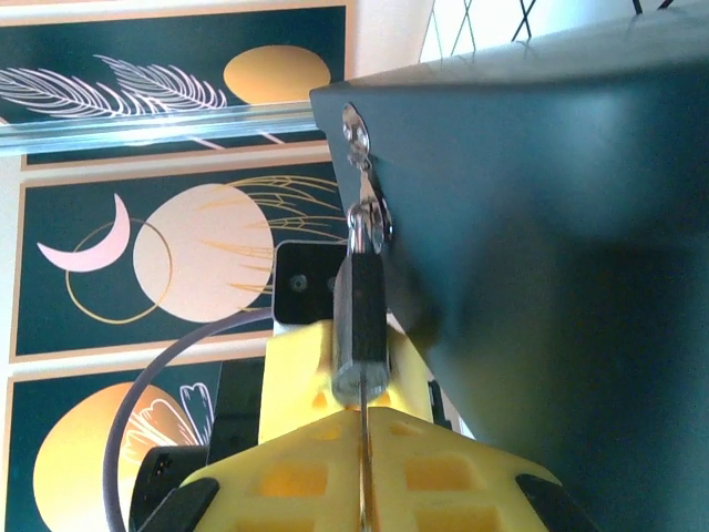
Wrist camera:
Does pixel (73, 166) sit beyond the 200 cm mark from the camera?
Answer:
no
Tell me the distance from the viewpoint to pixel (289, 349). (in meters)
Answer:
0.130 m
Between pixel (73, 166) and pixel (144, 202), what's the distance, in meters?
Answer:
0.151 m
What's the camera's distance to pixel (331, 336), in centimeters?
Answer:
12.3 cm
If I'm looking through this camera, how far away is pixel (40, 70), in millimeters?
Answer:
664 mm
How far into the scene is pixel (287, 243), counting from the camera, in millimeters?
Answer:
214 mm
